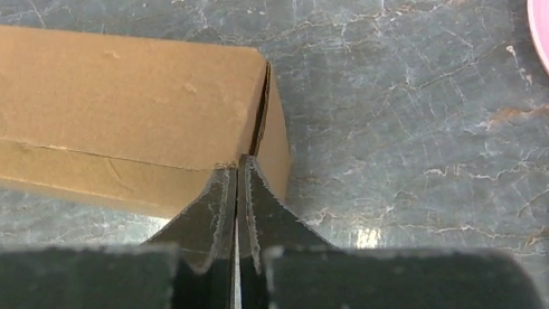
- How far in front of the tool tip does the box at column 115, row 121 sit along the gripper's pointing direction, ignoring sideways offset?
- 2.0 centimetres
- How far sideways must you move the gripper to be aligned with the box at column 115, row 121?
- Left: 4.5 centimetres
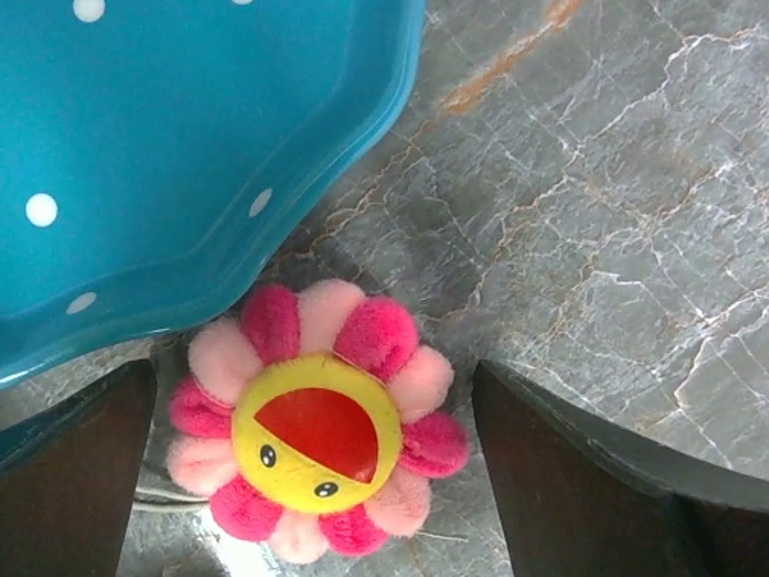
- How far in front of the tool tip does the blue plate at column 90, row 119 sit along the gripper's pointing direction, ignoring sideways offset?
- 3.0 centimetres
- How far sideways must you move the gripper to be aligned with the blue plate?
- Left: 4.7 centimetres
